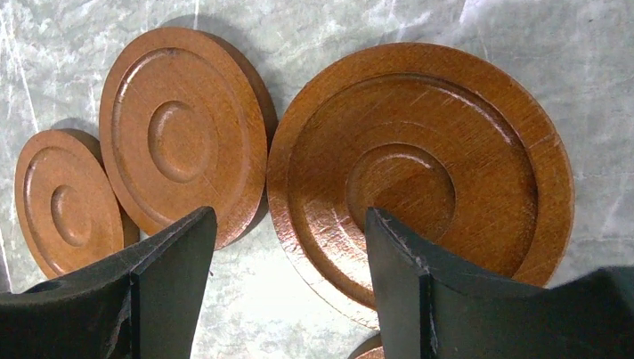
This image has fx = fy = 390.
deeper of point 186,224 and point 222,220 ... point 222,220
range to point 70,118 ... 23.1 cm
point 61,196 to point 425,98 straight line ... 23.2 cm
point 61,196 distance from viewpoint ... 24.2 cm
point 264,134 z-depth ... 16.1 cm
depth reading for point 26,269 ... 28.9 cm
